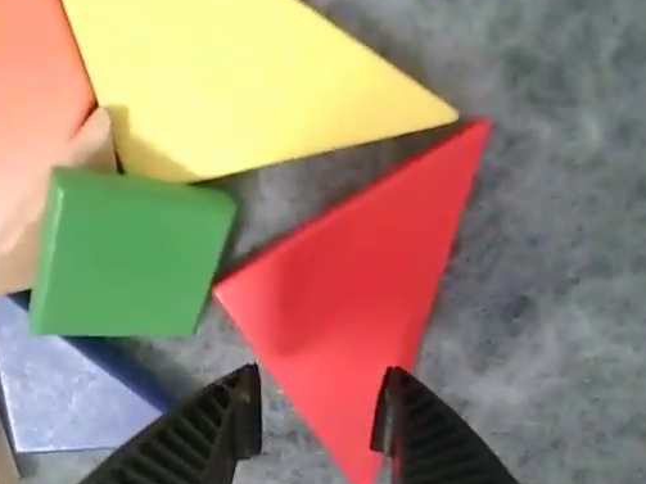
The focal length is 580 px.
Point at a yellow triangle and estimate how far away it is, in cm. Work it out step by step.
Location: (221, 80)
Edge pixels: (93, 82), (416, 82)
Span in pixels = 416 - 93 = 323 px
Physical span ≈ 6.1 cm
Distance = focal length * physical span / span in pixels = 580 * 6.1 / 323 = 11.0 cm
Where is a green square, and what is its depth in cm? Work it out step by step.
Location: (132, 244)
Edge pixels: (42, 247), (213, 274)
Span in pixels = sqrt((213 - 42)^2 + (274 - 247)^2) = 173 px
Physical span ≈ 3.4 cm
Distance = focal length * physical span / span in pixels = 580 * 3.4 / 173 = 11.4 cm
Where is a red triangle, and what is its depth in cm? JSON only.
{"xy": [329, 306], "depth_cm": 13.0}
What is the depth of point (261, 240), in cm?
13.2
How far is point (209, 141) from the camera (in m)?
0.114
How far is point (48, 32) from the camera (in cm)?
10.9
